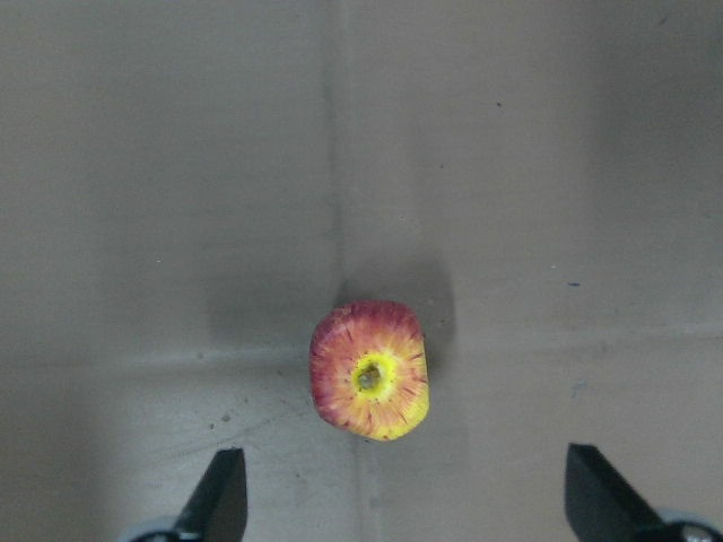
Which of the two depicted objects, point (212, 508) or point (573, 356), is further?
point (573, 356)

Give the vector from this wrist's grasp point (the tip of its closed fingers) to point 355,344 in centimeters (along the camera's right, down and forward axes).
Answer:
(-1.5, -2.8, 5.5)

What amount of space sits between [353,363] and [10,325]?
0.184 meters

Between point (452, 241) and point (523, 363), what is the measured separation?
0.074 meters

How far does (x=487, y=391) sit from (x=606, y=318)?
0.072 meters

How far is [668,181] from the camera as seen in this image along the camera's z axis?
0.270 metres

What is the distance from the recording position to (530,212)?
0.269 metres

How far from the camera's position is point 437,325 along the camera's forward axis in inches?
10.64

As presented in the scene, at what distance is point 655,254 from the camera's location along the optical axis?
27.2cm

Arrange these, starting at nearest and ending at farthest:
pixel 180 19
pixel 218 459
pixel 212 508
pixel 212 508
pixel 218 459
pixel 180 19

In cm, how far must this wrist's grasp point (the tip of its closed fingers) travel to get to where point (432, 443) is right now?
11.9

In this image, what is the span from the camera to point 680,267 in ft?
0.893

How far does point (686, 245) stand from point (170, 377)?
0.275 m

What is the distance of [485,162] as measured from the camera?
26.8 centimetres

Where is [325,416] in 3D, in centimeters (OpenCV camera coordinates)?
(-1.5, 6.0, 21.8)

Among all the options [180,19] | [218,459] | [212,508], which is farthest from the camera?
[180,19]

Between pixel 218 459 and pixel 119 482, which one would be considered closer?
pixel 218 459

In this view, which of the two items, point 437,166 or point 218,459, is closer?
point 218,459

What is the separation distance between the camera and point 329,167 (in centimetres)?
26.6

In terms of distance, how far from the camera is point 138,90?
0.263 meters

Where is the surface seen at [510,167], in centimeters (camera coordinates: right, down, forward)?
(7.5, -5.4, 26.8)

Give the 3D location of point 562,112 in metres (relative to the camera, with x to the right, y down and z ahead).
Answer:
(0.102, -0.082, 0.267)

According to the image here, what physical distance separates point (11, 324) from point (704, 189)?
36.3cm

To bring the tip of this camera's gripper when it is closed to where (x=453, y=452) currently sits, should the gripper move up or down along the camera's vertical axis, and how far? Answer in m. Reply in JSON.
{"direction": "down", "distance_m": 0.036}

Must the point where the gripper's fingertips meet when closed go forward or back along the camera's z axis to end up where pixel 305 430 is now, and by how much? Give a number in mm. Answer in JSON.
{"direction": "forward", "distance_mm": 110}

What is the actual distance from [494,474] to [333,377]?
0.388ft

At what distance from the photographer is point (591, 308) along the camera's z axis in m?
0.272
